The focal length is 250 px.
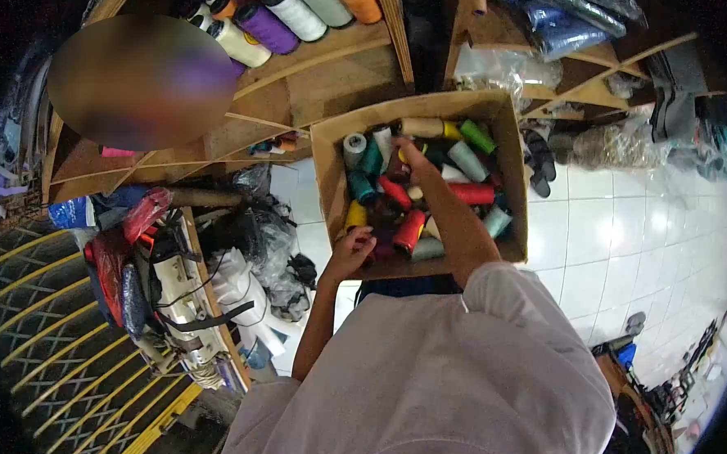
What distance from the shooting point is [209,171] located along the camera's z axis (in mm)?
1087

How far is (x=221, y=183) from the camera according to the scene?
1.186 meters

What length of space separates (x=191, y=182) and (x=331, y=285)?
1.068 meters

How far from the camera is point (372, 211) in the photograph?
68.2 centimetres

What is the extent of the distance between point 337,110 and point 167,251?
0.781m

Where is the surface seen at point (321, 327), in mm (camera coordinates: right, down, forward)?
(-77, 181, 424)

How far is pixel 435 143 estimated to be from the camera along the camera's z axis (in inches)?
23.12

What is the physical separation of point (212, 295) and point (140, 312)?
0.337 m

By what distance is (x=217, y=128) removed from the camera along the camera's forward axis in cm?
70.4

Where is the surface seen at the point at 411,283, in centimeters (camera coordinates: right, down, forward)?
(11.0, 12.7, 55.5)

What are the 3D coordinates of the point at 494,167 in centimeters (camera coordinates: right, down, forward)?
(31.5, -14.8, 54.0)

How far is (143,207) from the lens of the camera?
0.688 m

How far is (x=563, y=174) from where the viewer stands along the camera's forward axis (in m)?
1.045

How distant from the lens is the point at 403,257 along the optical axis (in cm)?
57.7

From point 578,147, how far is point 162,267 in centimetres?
175.6

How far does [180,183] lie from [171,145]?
0.404 metres

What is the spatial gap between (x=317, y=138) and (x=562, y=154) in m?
1.134

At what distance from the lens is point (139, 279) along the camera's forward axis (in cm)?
65.2
